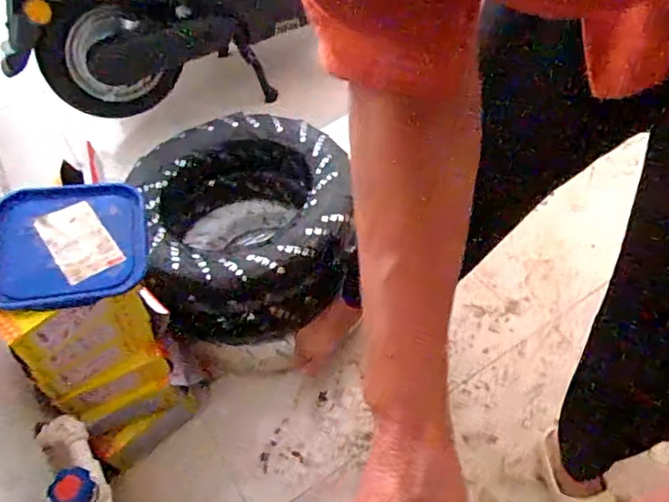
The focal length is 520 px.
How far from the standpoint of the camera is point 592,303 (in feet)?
3.44

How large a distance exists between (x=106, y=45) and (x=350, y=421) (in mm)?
1116

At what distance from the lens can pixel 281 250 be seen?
0.87 m

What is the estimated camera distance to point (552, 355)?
3.344ft

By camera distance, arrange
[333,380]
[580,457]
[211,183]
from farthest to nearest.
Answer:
[211,183], [333,380], [580,457]

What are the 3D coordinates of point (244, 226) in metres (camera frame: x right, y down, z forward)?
(-0.210, -0.058, 1.208)

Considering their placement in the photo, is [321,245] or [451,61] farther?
[321,245]

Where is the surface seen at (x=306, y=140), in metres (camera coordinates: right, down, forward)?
(-0.057, -0.225, 1.060)

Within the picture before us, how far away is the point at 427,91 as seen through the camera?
32.0cm

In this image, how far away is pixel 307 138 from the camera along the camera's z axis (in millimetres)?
1059

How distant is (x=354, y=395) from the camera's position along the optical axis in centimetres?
98.3

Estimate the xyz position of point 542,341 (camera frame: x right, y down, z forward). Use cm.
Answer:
(41.2, 17.9, 104.1)

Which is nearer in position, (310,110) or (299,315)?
(299,315)

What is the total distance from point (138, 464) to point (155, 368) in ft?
0.62

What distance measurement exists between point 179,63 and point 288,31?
349 millimetres

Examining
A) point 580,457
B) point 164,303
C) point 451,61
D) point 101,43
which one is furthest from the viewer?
point 101,43

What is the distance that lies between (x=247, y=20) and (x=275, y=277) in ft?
3.29

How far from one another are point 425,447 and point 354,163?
0.16 meters

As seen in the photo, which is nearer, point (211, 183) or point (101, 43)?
point (211, 183)

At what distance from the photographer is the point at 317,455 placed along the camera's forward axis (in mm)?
924

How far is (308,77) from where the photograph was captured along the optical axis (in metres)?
1.64

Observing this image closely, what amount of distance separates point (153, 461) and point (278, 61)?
117.3cm

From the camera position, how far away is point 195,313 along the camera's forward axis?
882 mm
